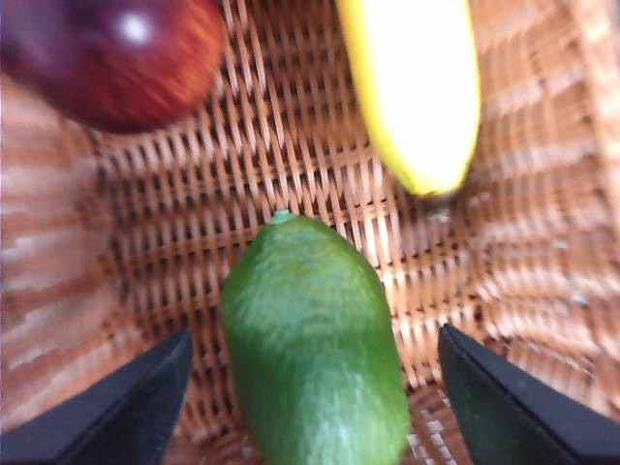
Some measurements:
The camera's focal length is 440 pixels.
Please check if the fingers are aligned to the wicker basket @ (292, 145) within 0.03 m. No
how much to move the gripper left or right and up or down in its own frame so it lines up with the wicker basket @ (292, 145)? 0.011 m to the left, 0.043 m up
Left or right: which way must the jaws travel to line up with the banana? Right
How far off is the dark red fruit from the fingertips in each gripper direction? 0.054 m to the left, 0.073 m up, 0.016 m forward
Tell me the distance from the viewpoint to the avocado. Around 0.118 m
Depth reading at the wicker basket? Around 0.173 m
